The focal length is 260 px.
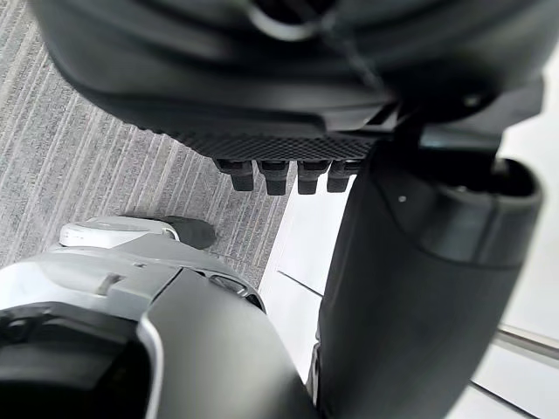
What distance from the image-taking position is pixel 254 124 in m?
0.06

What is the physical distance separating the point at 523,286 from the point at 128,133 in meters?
0.65

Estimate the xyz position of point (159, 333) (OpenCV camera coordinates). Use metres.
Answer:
(-0.035, 0.029, 0.069)

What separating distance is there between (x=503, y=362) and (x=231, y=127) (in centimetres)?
17.2

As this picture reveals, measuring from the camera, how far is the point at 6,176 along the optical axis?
1.606ft

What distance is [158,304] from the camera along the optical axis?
0.09 metres

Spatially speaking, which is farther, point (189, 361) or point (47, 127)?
point (47, 127)

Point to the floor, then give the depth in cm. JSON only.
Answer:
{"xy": [88, 175], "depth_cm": 52.7}

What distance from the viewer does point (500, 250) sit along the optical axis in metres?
0.05

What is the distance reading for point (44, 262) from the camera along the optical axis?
144 mm

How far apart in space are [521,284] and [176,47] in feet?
0.60

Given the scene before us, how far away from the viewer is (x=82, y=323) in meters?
0.12

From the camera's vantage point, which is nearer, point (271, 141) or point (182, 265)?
point (271, 141)

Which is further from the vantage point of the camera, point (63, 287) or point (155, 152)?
point (155, 152)

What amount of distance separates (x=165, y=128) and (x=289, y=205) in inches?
22.52

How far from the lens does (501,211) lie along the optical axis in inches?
1.75

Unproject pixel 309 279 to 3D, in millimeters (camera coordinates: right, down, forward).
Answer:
(26, 84, 389)

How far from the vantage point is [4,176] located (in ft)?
1.60
